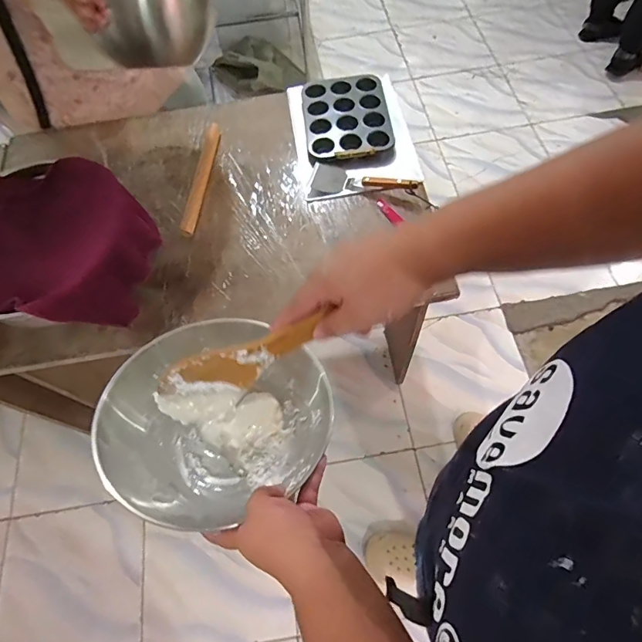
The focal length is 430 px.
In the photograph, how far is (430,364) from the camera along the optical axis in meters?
1.33

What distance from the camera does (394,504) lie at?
1.19m

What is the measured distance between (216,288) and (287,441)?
1.317ft

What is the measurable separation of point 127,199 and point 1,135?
211.1 cm

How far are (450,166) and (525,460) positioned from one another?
164.1cm

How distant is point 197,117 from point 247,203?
29.0 cm

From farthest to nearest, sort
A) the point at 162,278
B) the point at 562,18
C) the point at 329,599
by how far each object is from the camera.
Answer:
the point at 562,18 > the point at 162,278 > the point at 329,599

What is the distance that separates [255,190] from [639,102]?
5.523ft

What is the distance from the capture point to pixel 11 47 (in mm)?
867

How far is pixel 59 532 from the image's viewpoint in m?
1.22

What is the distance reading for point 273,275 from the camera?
0.82 m

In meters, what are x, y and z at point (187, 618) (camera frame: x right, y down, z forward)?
(-0.342, 0.764, 1.110)

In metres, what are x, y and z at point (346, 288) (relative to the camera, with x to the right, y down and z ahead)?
(0.017, -0.023, 0.300)

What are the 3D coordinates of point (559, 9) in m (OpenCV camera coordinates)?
(1.109, -1.445, 2.006)

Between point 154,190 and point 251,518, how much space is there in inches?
30.84

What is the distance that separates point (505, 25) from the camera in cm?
200.3

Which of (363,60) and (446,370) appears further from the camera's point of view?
(363,60)

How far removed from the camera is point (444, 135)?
175.4 centimetres

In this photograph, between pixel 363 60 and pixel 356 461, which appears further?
pixel 363 60

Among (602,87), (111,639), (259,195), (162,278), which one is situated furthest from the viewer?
(602,87)

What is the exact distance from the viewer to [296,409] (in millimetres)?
529

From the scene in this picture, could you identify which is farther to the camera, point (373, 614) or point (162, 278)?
point (162, 278)

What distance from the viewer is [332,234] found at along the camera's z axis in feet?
2.81
